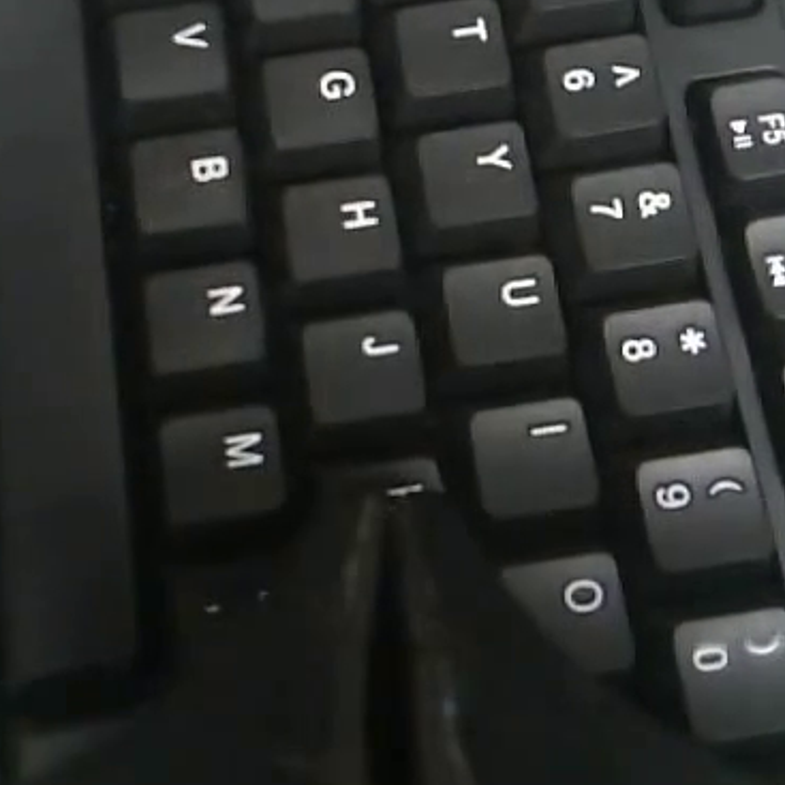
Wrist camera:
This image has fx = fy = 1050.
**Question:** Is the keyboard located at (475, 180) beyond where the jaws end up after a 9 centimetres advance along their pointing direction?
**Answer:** no

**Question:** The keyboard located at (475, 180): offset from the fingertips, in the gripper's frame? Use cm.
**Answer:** right by 1.3 centimetres, up by 4.3 centimetres, forward by 3.7 centimetres

